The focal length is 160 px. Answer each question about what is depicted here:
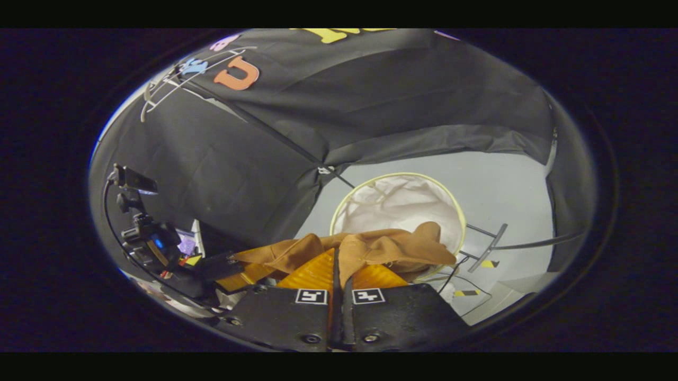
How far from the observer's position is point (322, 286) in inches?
3.57

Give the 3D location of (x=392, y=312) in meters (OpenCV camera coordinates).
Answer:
(0.025, 0.058, 0.054)

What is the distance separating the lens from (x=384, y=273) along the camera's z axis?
0.338 feet

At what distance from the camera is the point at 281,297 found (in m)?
0.065

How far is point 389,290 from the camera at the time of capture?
0.072 meters

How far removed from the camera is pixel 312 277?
100 mm

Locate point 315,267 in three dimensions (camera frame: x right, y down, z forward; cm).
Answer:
(-1.8, 5.7, 11.5)

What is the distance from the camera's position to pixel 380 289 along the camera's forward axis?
0.074m

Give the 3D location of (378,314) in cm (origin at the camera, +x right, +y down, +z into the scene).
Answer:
(1.8, 5.8, 5.4)

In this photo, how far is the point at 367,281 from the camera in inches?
3.77

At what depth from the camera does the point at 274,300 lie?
61 mm

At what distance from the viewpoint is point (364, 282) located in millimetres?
95
